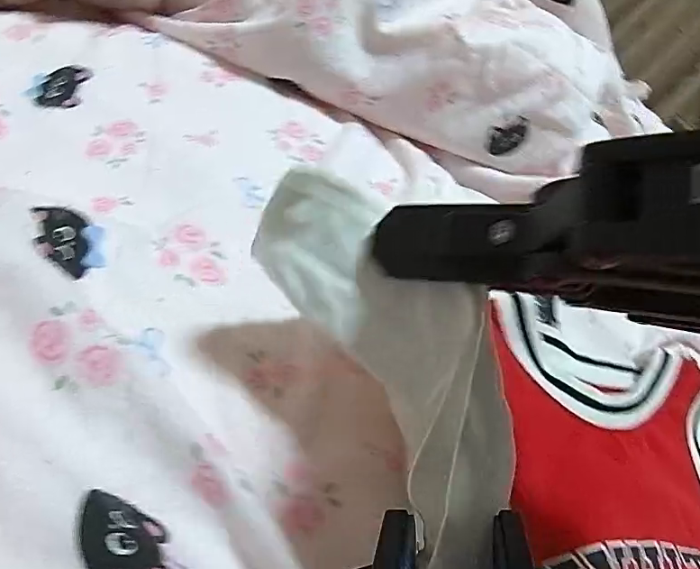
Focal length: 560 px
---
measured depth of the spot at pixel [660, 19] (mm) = 1628
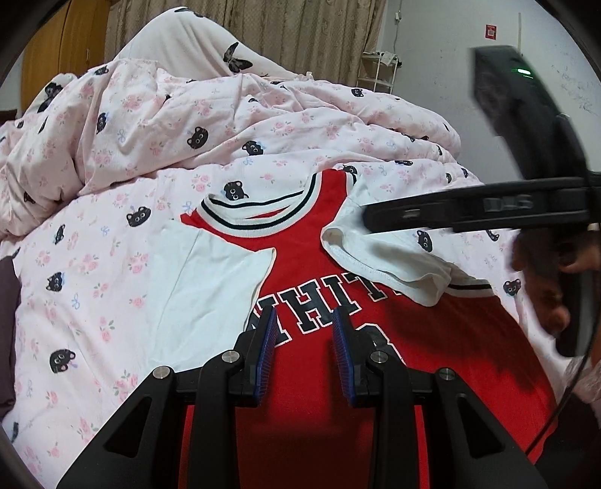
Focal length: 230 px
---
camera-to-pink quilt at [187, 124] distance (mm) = 256
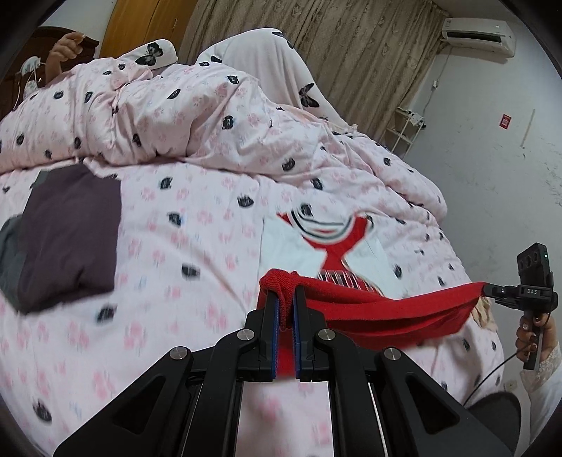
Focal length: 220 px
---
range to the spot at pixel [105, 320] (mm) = 150
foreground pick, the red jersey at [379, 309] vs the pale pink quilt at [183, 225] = red jersey
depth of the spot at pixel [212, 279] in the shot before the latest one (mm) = 169
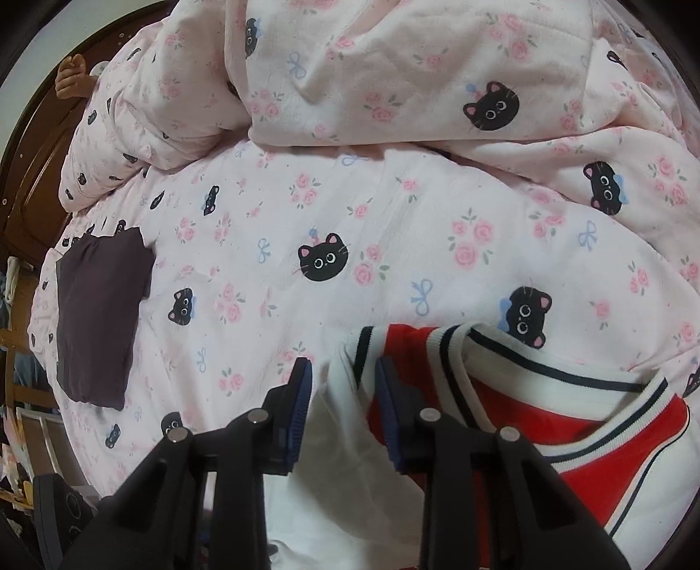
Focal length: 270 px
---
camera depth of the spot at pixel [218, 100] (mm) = 181
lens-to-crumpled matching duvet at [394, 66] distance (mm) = 92
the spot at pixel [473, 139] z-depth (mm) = 119
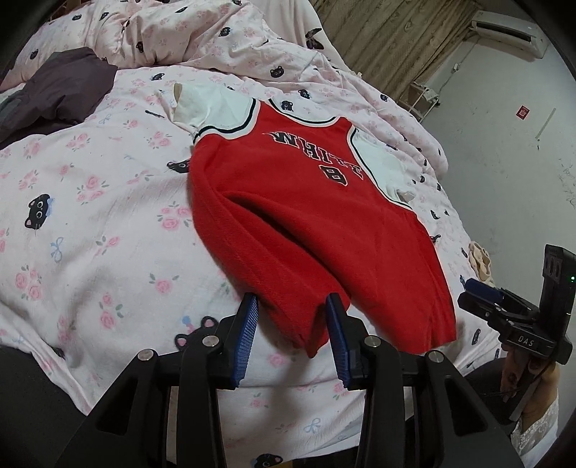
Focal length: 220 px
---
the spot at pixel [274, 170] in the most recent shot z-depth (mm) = 198
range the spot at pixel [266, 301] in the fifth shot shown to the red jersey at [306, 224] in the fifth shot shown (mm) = 62
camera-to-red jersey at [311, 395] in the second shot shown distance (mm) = 113
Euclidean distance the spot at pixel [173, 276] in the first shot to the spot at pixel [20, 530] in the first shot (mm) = 108
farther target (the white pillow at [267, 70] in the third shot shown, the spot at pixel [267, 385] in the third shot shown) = white pillow at [267, 70] in the third shot shown
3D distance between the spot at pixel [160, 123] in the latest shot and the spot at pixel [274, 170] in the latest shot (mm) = 147
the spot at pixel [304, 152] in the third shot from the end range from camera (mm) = 442
